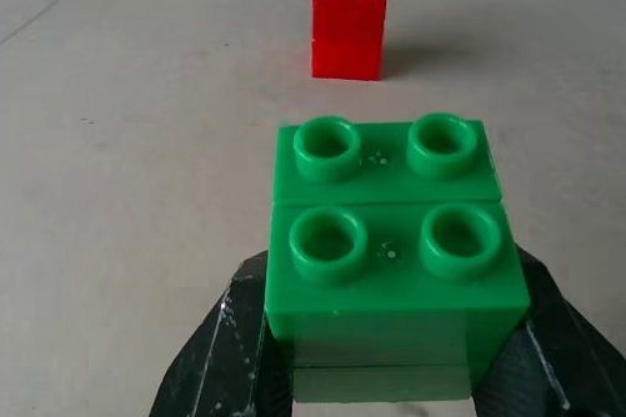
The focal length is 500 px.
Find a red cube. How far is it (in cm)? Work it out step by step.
Position in the image: (349, 1)
Edges: (312, 19), (382, 23)
Size in the image = sqrt((382 - 312)**2 + (23 - 19)**2) = 70 px
Real size ~ 3.0 cm
Depth = focal length * real size / size in the image = 500 * 3.0 / 70 = 21.4 cm
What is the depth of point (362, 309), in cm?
6.3
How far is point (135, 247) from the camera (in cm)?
15.9
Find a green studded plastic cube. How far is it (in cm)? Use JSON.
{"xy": [394, 265], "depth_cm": 6.6}
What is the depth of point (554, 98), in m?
0.217
